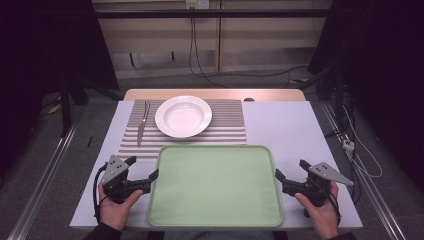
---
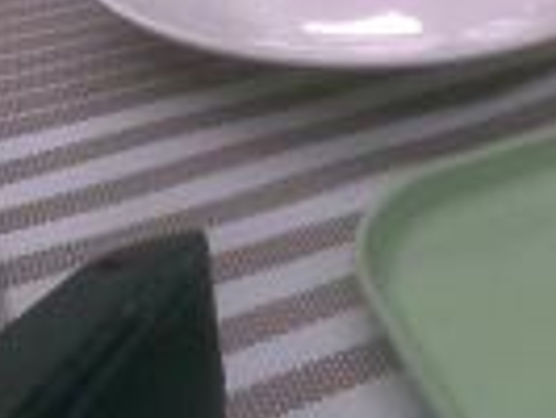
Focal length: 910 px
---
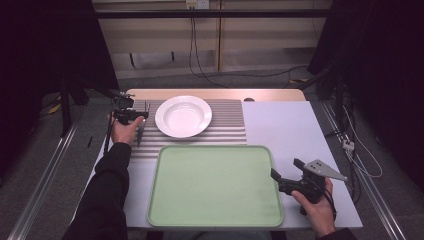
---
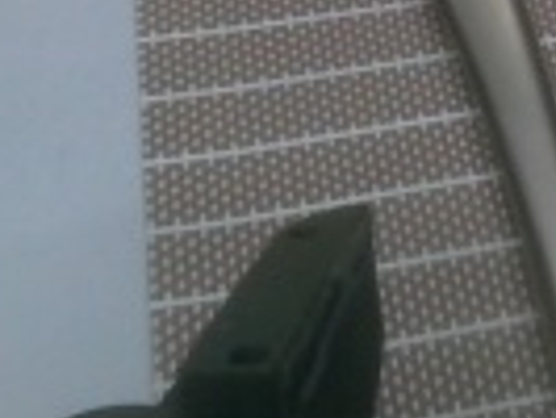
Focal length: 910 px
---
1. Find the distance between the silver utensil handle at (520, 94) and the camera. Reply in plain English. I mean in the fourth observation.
Judging by eye, the silver utensil handle at (520, 94) is 151 mm from the camera.
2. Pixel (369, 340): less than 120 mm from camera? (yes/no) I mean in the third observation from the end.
no
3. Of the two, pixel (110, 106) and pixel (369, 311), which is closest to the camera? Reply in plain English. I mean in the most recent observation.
Of pixel (110, 106) and pixel (369, 311), the one in front from the camera's view is pixel (369, 311).
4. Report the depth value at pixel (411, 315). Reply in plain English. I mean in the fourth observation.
The photo places pixel (411, 315) at a depth of 139 mm.
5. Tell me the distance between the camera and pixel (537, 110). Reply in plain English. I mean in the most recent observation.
Pixel (537, 110) is at a depth of 149 mm.
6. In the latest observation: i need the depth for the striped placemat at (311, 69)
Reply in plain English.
The range from the camera to the striped placemat at (311, 69) is 163 mm.
